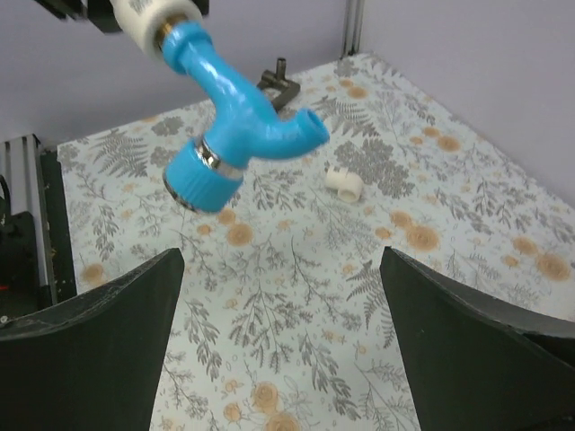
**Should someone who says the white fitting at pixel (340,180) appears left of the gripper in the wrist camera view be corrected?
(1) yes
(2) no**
(1)

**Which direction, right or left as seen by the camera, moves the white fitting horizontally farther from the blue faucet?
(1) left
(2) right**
(2)

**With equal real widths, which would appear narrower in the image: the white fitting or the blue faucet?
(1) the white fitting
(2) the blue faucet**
(1)

